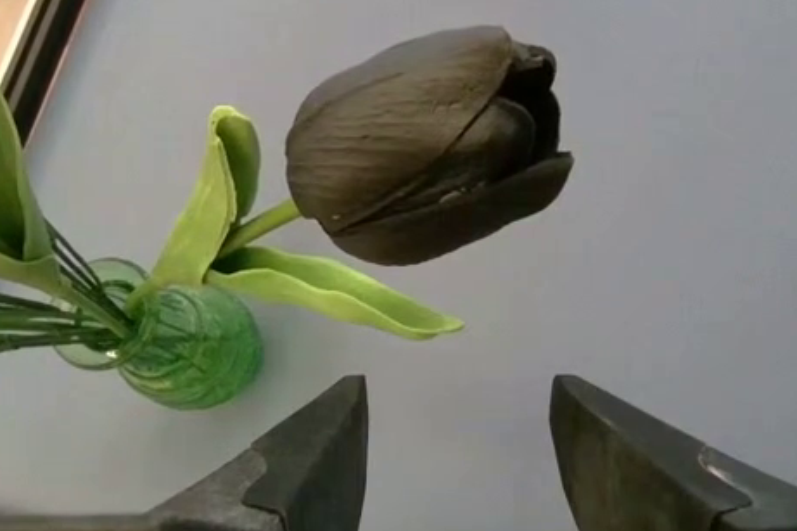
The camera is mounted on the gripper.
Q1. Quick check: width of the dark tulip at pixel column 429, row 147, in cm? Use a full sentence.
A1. The dark tulip at pixel column 429, row 147 measures 4.3 centimeters across.

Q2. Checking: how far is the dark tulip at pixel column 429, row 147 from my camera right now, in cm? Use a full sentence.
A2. The dark tulip at pixel column 429, row 147 lies at roughly 7.7 centimeters from the camera.

